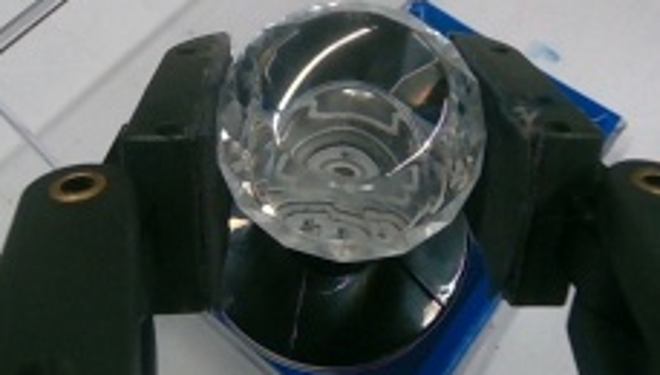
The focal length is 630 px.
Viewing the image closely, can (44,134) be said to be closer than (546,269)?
No

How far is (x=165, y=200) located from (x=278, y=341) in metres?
0.036

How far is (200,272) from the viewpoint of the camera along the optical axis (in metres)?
0.086

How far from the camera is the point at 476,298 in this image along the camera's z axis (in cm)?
18.6

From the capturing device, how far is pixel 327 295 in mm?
107

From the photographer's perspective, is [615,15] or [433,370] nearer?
[433,370]

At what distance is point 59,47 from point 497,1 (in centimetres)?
17.4

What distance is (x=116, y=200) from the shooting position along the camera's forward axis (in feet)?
0.243

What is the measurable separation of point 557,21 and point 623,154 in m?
0.060

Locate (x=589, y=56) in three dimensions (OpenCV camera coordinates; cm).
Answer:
(9.9, -5.0, 23.9)

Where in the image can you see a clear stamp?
(350, 128)

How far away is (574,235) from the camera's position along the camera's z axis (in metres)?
0.087

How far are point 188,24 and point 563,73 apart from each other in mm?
145

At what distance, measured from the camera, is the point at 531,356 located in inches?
7.68

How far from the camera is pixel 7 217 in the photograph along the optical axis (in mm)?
206

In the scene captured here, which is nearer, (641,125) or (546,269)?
(546,269)

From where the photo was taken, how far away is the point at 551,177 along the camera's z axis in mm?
83

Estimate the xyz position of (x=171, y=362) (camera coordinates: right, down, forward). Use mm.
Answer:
(-48, 52, 191)
